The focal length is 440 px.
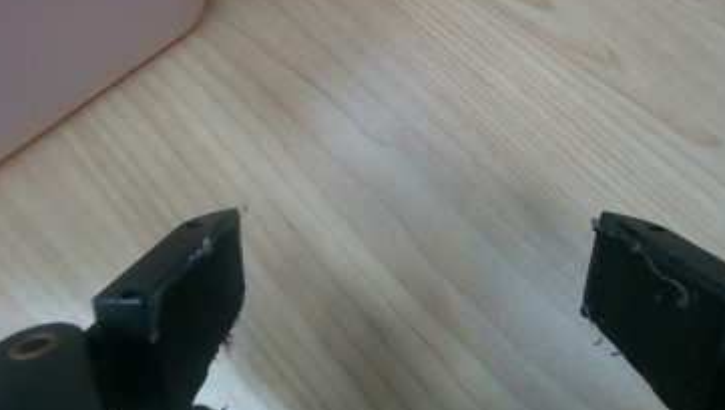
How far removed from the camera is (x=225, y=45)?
0.162 metres

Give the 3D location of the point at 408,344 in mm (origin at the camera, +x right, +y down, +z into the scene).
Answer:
(15, 44, 135)

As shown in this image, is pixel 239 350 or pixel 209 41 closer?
pixel 239 350

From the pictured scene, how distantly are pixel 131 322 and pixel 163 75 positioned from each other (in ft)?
0.393

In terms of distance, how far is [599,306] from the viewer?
0.294 feet

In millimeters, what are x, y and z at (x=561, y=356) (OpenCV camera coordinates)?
(64, 49, 137)

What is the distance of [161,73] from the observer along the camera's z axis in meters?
0.157

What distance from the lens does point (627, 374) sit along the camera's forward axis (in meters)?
0.137

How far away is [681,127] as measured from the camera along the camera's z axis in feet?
0.544

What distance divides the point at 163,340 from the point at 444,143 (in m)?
0.117

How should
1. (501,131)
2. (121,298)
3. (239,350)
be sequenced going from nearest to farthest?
(121,298) → (239,350) → (501,131)

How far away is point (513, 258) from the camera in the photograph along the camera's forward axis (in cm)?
14.6

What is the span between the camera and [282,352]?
132 mm

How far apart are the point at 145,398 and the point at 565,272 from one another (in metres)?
0.130

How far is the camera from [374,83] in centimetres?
16.2

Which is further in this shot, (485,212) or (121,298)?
(485,212)

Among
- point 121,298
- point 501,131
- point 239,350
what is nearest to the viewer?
point 121,298

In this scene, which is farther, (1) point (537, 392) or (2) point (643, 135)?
(2) point (643, 135)

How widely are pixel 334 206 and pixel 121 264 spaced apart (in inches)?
2.71

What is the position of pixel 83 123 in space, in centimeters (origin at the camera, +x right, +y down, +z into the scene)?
(-9.4, -2.8, 14.9)

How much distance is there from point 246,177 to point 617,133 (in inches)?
5.42

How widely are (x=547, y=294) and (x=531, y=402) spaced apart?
0.035 meters

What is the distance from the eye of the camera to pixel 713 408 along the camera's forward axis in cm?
6.4
